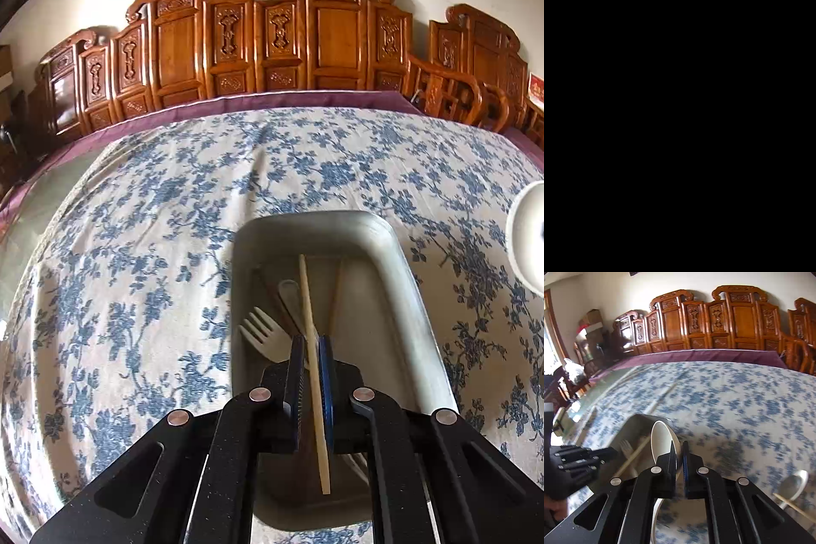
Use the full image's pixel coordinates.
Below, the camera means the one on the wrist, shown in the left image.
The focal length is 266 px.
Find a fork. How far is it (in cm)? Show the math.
Pixel: (263, 333)
Opposite edges: (255, 350), (279, 324)
Span in the image = √((279 − 255)² + (350 − 324)²) = 35 px
Real span ≈ 2.5 cm
Distance from the camera = focal length × real span ÷ span in the image = 266 × 2.5 ÷ 35 = 19.0 cm
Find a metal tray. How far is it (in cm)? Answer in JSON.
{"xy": [403, 294], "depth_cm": 18.4}
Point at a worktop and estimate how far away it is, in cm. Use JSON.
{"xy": [139, 264], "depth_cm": 23.6}
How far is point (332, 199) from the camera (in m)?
0.297
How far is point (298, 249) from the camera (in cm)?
23.0
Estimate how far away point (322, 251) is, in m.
0.234
